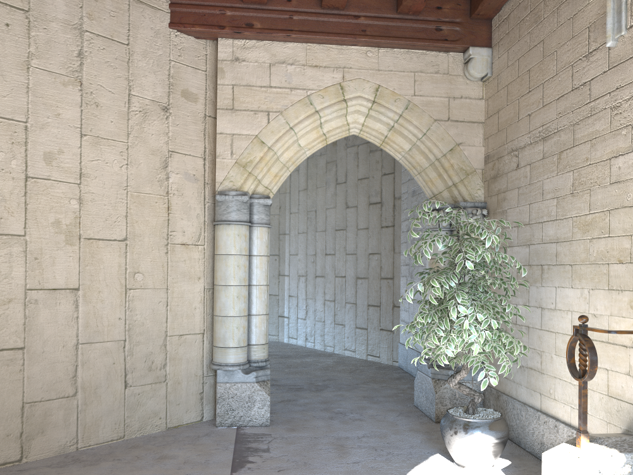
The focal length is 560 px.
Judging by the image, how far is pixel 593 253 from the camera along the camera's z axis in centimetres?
303

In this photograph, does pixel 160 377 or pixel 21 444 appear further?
pixel 160 377

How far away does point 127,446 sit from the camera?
143 inches

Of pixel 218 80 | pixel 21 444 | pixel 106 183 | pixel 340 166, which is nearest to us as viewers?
pixel 21 444

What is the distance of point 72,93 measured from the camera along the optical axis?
143 inches

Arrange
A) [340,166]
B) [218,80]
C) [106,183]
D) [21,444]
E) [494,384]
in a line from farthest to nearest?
[340,166] → [218,80] → [106,183] → [21,444] → [494,384]

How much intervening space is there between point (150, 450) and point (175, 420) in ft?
1.74

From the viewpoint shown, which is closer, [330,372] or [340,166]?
[330,372]

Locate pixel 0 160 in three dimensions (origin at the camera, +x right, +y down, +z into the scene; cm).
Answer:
(-184, -44, 328)

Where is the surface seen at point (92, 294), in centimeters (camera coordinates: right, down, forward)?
(-147, 37, 366)

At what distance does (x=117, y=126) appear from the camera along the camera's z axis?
12.6ft

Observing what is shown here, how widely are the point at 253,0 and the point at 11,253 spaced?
2.44 m

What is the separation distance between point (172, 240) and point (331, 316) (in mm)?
4336

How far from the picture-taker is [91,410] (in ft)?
11.9

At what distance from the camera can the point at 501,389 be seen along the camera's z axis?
13.3ft

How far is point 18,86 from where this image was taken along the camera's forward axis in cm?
338

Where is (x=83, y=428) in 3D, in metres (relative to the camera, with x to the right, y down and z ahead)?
(-1.51, 1.23, 3.57)

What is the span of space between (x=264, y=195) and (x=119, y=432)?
202cm

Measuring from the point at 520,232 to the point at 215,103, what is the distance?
2.51 meters

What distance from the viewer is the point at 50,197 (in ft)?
11.4

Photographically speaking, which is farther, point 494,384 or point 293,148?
point 293,148

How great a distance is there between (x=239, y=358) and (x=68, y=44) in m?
2.42

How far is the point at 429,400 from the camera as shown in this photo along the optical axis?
14.6 feet
